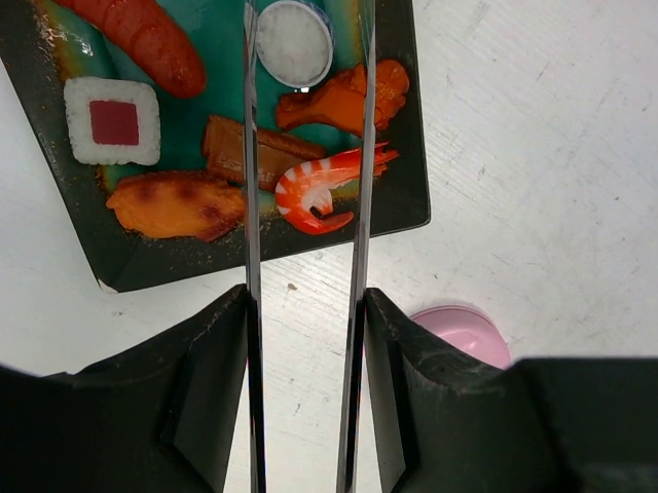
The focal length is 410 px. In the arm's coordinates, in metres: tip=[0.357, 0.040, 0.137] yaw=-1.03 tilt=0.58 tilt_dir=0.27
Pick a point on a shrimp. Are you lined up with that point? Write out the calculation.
Shrimp: at (302, 189)
Going straight down, the gripper lands at: (284, 224)
Error right in the picture ≈ 0.009 m
Error up in the picture ≈ 0.023 m
Picture right, in the arm's axes = (cos(yaw), sin(yaw)) = (cos(-1.03), sin(-1.03)) = (0.515, -0.857)
Picture up, in the arm's axes = (-sin(yaw), cos(yaw)) = (0.857, 0.515)
Move = error right * picture right + error up * picture up = 0.009 * (0.515, -0.857) + 0.023 * (0.857, 0.515) = (0.024, 0.004) m
New position = tip + move = (0.357, 0.040) + (0.024, 0.004) = (0.381, 0.044) m
Distance to move = sqrt(0.024^2 + 0.004^2) = 0.024 m
Lined up (within 0.02 m)? 0.024 >= 0.02, so no
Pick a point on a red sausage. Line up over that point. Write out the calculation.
Red sausage: at (138, 26)
Going straight down, the gripper lands at: (284, 224)
Error right in the picture ≈ -0.067 m
Error up in the picture ≈ 0.103 m
Picture right, in the arm's axes = (cos(yaw), sin(yaw)) = (cos(-1.03), sin(-1.03)) = (0.515, -0.857)
Picture up, in the arm's axes = (-sin(yaw), cos(yaw)) = (0.857, 0.515)
Move = error right * picture right + error up * picture up = -0.067 * (0.515, -0.857) + 0.103 * (0.857, 0.515) = (0.054, 0.110) m
New position = tip + move = (0.357, 0.040) + (0.054, 0.110) = (0.411, 0.150) m
Distance to move = sqrt(0.054^2 + 0.110^2) = 0.123 m
Already lined up (within 0.02 m)? 0.123 >= 0.02, so no
